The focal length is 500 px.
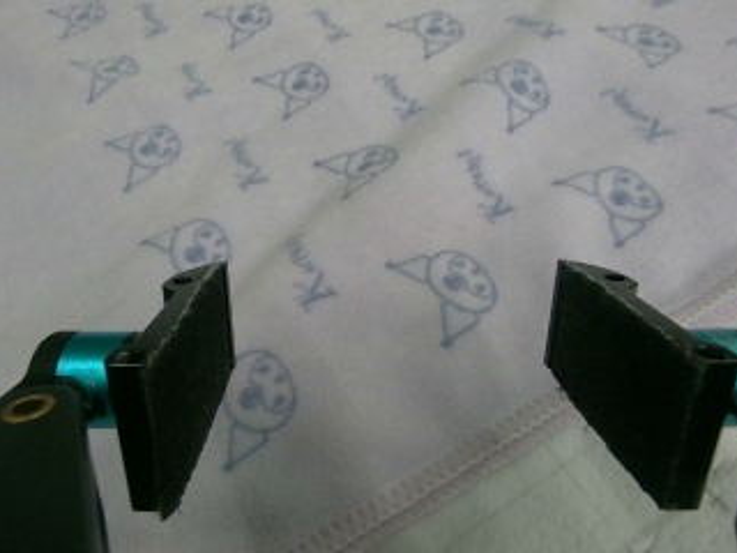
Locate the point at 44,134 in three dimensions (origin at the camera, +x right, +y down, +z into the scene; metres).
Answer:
(-0.127, -0.056, 0.187)

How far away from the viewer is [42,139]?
0.610 feet

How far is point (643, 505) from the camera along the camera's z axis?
0.380 feet

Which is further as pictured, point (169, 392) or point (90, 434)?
point (90, 434)

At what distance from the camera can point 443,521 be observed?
114 mm

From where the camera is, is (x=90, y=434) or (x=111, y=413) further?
(x=90, y=434)

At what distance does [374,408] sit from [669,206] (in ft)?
0.366

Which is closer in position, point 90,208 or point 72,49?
point 90,208

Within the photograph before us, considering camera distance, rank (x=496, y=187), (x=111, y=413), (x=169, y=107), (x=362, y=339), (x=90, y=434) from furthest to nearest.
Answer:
(x=169, y=107) → (x=496, y=187) → (x=362, y=339) → (x=90, y=434) → (x=111, y=413)

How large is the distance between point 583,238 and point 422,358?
6.3cm

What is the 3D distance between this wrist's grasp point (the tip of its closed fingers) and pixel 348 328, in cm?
3.0

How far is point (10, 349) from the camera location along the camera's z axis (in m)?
0.139

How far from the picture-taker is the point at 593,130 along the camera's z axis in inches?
7.01

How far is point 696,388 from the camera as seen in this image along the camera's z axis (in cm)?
6.6

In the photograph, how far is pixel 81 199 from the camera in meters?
0.168

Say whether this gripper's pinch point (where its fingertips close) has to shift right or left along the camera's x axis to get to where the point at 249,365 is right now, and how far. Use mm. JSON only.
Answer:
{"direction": "left", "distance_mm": 34}

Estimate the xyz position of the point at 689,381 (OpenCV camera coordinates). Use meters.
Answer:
(0.041, 0.013, 0.067)

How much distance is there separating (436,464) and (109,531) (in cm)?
7.9

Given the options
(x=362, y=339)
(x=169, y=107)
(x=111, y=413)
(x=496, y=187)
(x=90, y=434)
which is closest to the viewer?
(x=111, y=413)

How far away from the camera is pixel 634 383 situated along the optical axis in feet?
0.249

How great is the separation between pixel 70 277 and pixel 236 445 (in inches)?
3.10

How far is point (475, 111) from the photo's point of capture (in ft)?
0.606

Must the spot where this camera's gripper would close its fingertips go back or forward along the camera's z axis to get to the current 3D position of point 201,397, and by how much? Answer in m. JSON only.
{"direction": "back", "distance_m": 0.035}

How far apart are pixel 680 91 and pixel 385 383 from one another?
154 millimetres

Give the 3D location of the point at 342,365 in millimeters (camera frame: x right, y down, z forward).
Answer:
(-7, 24, 135)

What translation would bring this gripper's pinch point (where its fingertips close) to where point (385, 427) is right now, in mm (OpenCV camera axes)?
(2, 31, 13)
